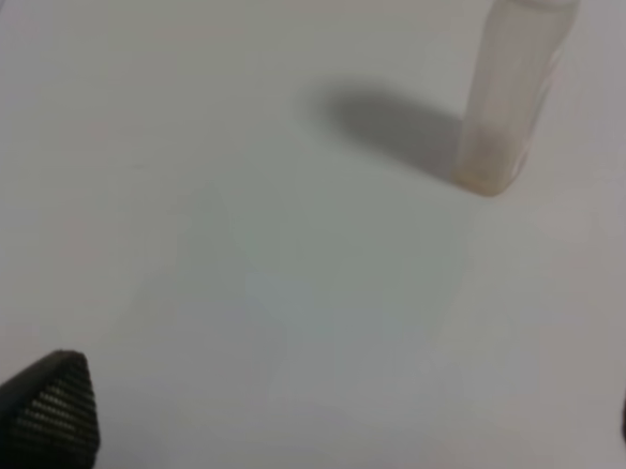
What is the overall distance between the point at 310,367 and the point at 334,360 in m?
0.013

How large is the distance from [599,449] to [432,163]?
0.193 meters

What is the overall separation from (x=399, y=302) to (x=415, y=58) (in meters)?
0.217

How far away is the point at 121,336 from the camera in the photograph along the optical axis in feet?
1.118

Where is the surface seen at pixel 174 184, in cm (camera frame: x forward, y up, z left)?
(41.1, 3.1, 8.7)

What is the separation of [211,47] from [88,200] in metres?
0.167

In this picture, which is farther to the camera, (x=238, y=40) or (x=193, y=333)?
(x=238, y=40)

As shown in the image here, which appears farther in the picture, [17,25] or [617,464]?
[17,25]

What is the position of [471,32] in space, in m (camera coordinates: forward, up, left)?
(0.505, 0.155, -0.121)

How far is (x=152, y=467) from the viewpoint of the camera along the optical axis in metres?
0.296

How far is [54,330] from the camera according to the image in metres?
0.344

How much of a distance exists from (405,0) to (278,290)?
0.975 feet

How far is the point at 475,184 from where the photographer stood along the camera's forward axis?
39.7cm

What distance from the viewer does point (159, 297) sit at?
35.6cm

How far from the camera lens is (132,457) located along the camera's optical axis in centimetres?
29.9

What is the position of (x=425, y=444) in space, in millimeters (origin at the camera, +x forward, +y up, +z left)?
(301, -97, -51)

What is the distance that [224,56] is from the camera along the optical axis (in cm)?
49.3

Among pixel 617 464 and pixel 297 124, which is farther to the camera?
pixel 297 124

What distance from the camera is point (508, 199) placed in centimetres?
39.6

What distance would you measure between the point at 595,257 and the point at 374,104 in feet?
0.583

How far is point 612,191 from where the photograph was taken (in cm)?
39.8
